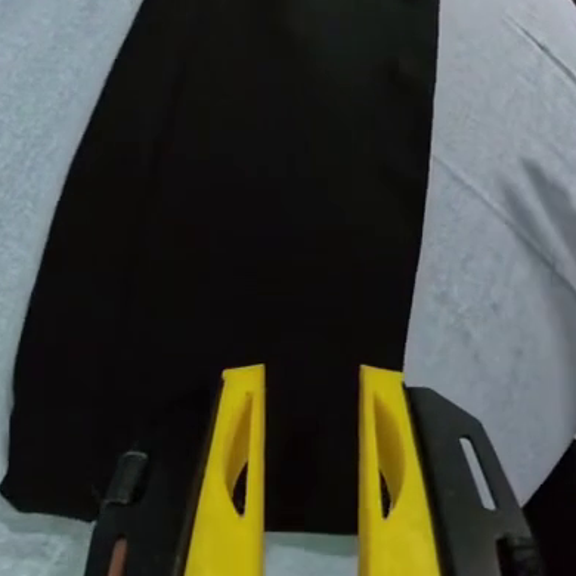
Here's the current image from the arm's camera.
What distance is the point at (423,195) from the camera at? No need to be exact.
About 27 centimetres
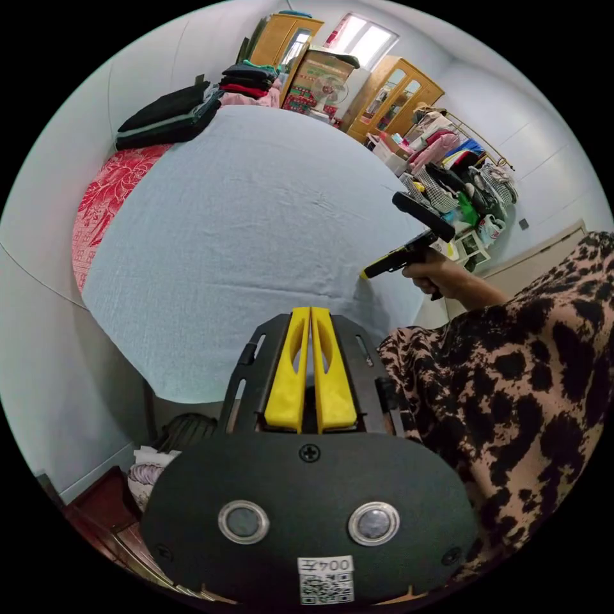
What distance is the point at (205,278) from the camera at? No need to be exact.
About 25 centimetres
